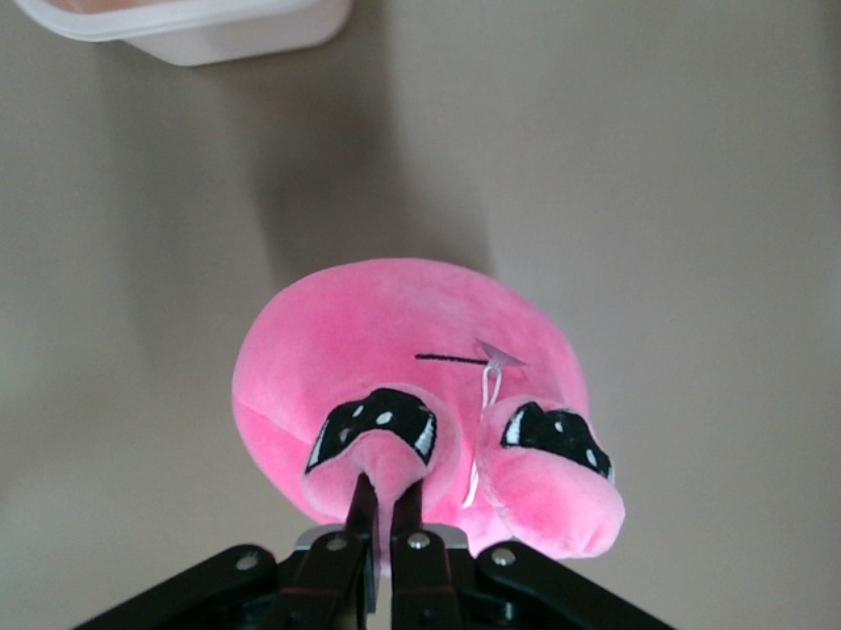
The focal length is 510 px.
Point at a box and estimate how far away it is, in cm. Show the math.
Pixel: (181, 32)
Edge pixels: (54, 32), (337, 32)
Apparent size = 337 − 54 = 283 px
Real size ≈ 20.9 cm
Depth = focal length × real size / apparent size = 510 × 20.9 / 283 = 37.7 cm
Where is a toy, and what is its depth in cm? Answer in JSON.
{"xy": [398, 370], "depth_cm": 20.0}
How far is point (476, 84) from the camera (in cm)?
46.2
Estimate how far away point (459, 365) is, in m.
0.20
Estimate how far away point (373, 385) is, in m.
0.20
